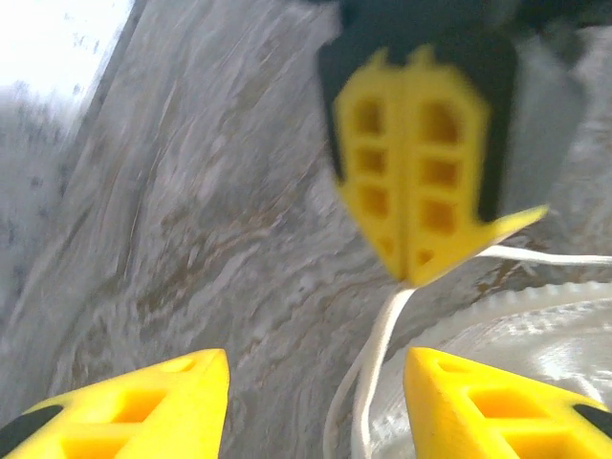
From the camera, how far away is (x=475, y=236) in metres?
0.09

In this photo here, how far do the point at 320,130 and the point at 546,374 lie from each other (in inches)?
7.67

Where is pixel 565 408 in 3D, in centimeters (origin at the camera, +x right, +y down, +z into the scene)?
(4.2, 3.0, 6.2)

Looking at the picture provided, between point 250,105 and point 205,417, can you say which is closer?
point 205,417

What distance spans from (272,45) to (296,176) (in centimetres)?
13.5

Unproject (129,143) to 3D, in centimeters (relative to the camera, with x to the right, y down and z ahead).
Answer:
(-17.7, -8.4, 36.4)

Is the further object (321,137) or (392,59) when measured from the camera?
(321,137)

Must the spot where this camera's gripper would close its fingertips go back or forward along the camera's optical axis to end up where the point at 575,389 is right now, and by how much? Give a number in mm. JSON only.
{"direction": "forward", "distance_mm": 35}

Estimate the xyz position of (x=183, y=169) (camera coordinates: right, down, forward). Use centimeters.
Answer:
(-10.8, -5.1, 31.6)

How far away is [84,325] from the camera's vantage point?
30.8 cm

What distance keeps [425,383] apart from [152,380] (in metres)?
0.06

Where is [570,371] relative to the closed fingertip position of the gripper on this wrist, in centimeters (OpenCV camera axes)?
(9.2, 1.6, 4.0)

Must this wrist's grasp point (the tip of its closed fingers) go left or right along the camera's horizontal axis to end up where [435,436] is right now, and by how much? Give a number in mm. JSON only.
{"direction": "right", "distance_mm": 23}

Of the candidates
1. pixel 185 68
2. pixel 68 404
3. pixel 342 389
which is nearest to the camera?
pixel 68 404

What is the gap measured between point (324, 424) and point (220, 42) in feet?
1.09

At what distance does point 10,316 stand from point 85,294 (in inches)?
4.22

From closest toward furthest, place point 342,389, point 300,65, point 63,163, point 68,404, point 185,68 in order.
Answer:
point 68,404 → point 342,389 → point 300,65 → point 185,68 → point 63,163

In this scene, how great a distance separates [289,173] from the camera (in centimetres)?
26.6

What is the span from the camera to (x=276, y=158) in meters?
0.28

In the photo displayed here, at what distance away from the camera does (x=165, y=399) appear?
6.7 cm

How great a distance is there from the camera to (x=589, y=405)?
6.3cm

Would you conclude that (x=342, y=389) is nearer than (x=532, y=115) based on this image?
No

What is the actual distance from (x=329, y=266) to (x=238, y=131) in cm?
14.3

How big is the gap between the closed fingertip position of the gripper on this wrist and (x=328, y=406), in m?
0.12

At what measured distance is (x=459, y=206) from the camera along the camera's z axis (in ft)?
0.28

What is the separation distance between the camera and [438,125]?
0.08 meters

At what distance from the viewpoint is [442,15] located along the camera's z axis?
2.76 inches
